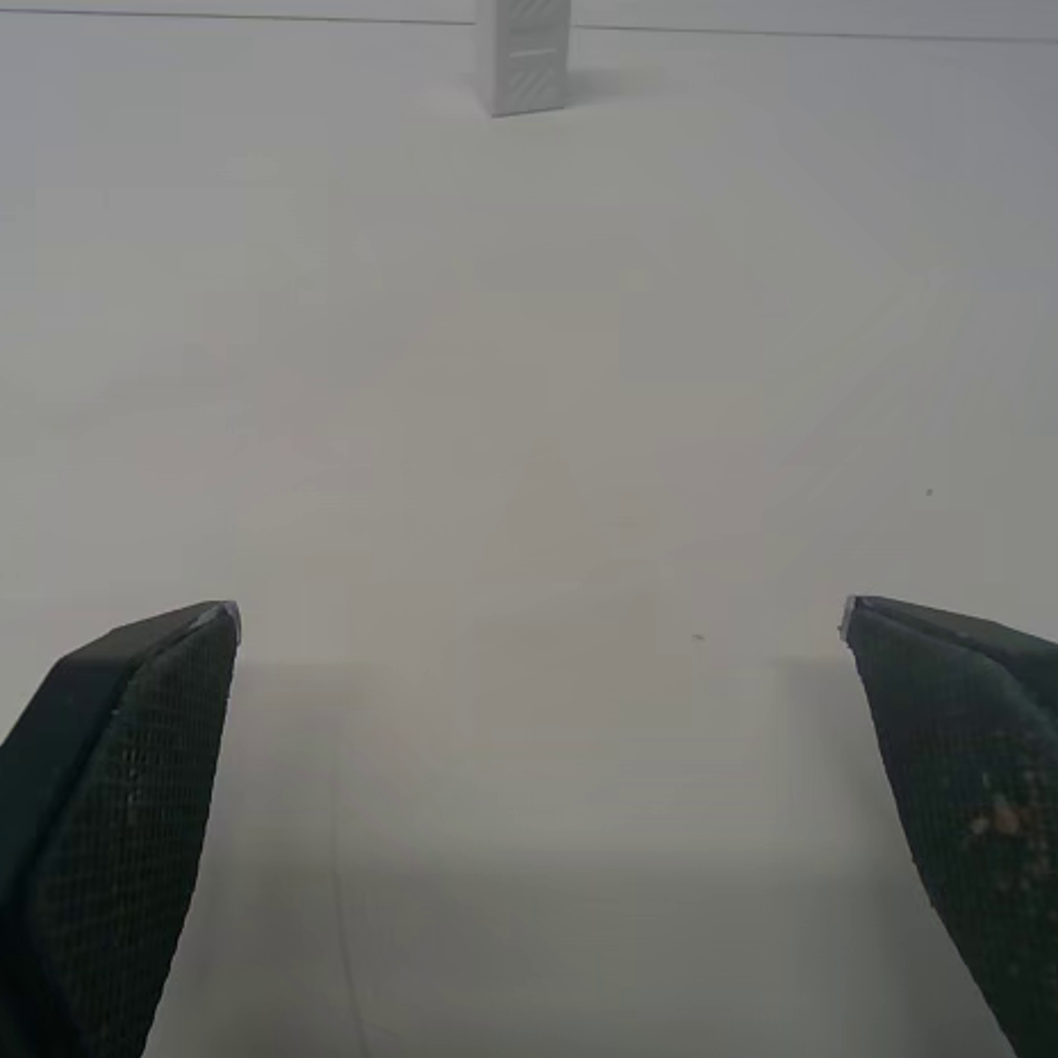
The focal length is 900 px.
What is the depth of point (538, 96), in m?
0.244
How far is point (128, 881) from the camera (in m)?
0.070
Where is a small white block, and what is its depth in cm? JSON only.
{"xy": [522, 60], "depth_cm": 23.4}
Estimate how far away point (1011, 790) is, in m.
0.071
